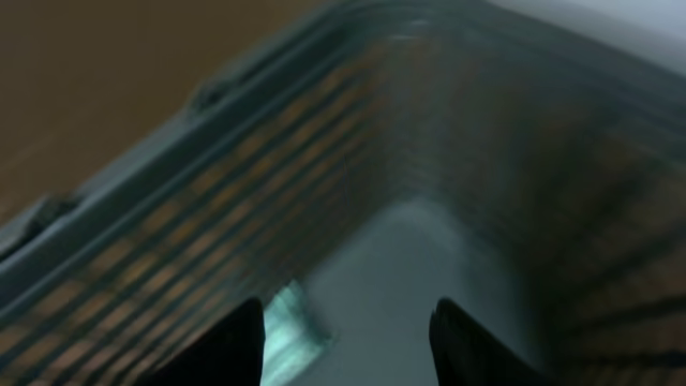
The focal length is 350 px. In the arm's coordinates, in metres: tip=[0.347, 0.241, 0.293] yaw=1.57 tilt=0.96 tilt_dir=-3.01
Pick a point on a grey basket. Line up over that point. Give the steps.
Grey basket: at (440, 101)
Spot straight below the gripper: (395, 362)
Offset right in the image ≈ 0.056 m
Offset up in the image ≈ 0.191 m
Image right, in the arm's axes = (cos(yaw), sin(yaw)) = (cos(1.57), sin(1.57)) = (0.001, 1.000)
Image up, in the arm's axes = (-sin(yaw), cos(yaw)) = (-1.000, 0.001)
Move = offset right × image right + offset up × image up = 0.056 × (0.001, 1.000) + 0.191 × (-1.000, 0.001) = (-0.191, 0.056) m
New position = tip + move = (0.347, 0.241) + (-0.191, 0.056) = (0.156, 0.297) m
Distance to move = √((-0.191)² + 0.056²) = 0.199 m
Lined up before moving (within 0.02 m)? 0.199 ≥ 0.02, so no
